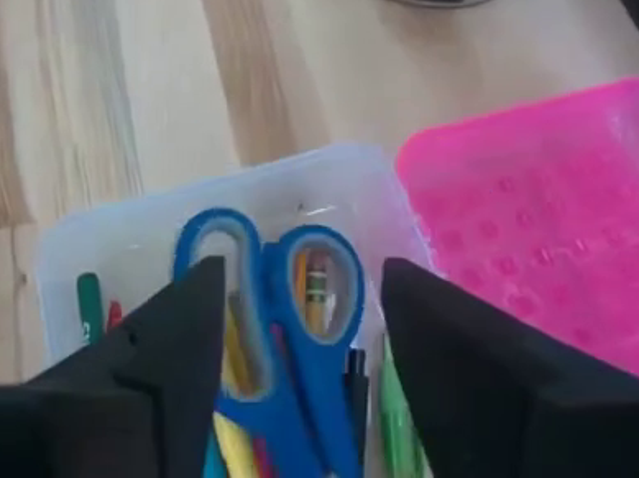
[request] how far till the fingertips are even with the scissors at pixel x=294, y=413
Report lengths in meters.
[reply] 0.040 m
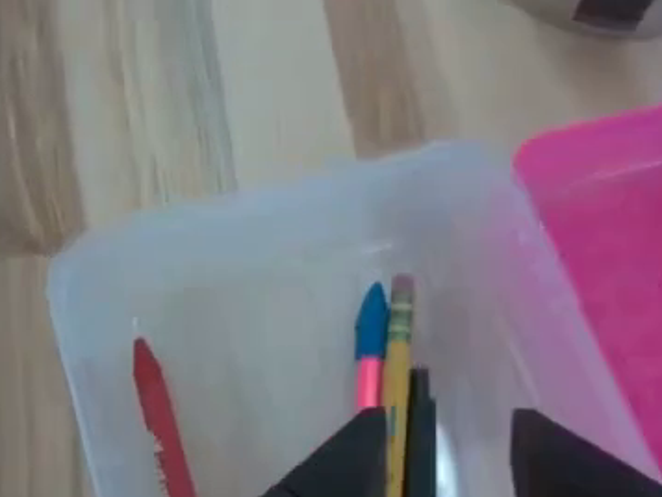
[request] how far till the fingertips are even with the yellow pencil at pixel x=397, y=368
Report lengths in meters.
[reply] 0.068 m
